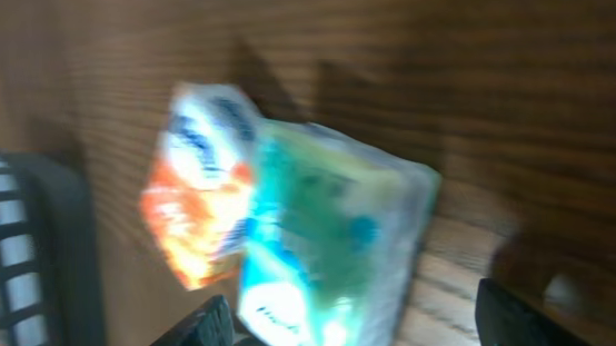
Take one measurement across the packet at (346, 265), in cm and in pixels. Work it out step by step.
Real span ≈ 5.2 cm
Opposite edges: (249, 236), (406, 284)
Span in the image = √((406 - 249)² + (284 - 236)²) = 164 px
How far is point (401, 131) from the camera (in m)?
0.111
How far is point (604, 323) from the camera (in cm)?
8.4
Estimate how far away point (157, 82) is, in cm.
20.4
